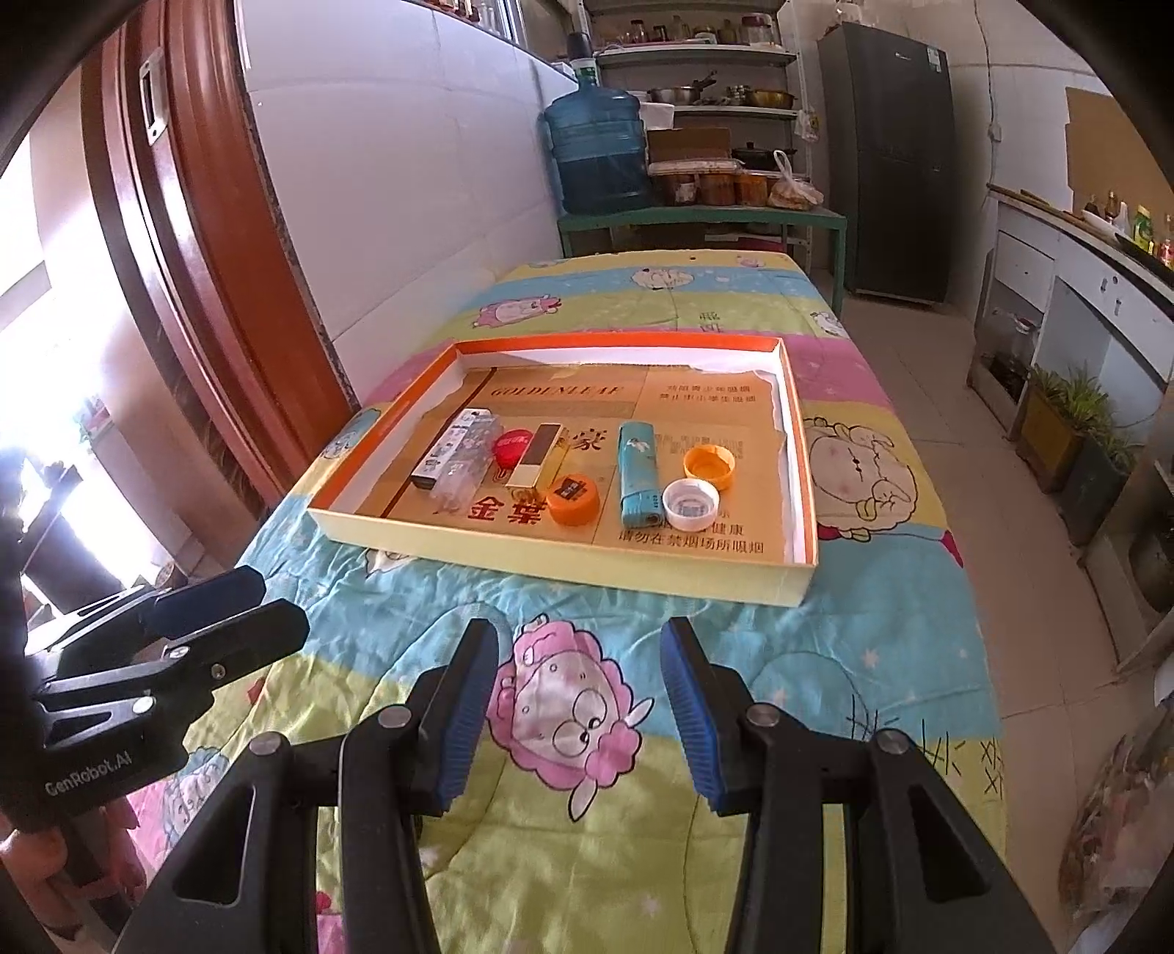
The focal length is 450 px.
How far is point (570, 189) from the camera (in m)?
1.036
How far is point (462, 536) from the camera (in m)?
0.221
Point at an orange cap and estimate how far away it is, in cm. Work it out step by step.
Pixel: (572, 501)
Edges: (545, 499), (599, 499)
Apparent size = 599 − 545 = 54 px
Physical size ≈ 3.0 cm
Depth = focal length × physical size ÷ apparent size = 450 × 3.0 ÷ 54 = 25.0 cm
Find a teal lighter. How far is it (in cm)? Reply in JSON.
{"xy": [642, 508], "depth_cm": 23.8}
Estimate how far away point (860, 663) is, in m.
0.168
